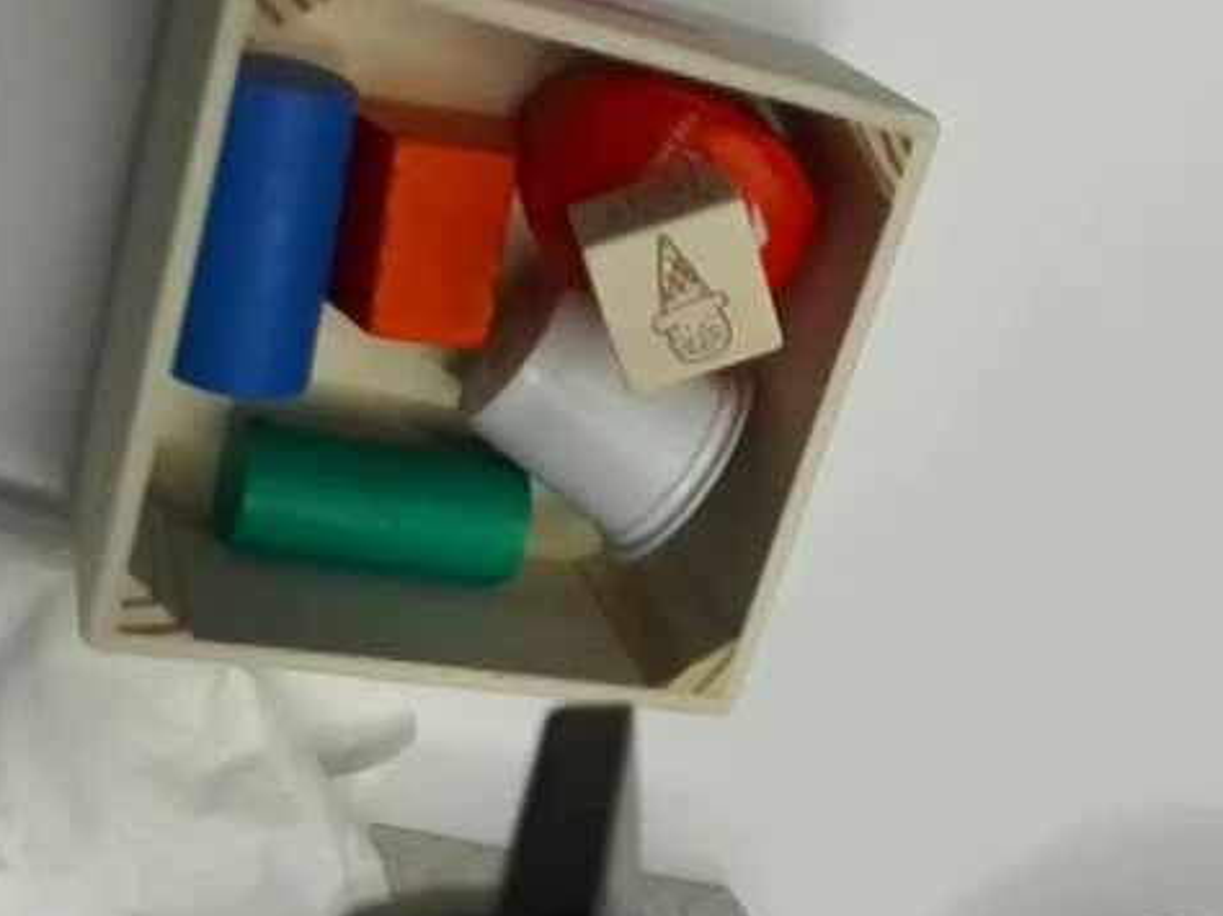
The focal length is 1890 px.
The estimated width of the green cylinder at (x=328, y=499) is 2.6 cm.
The real-world length of the green cylinder at (x=328, y=499) comes to approximately 6.5 cm.
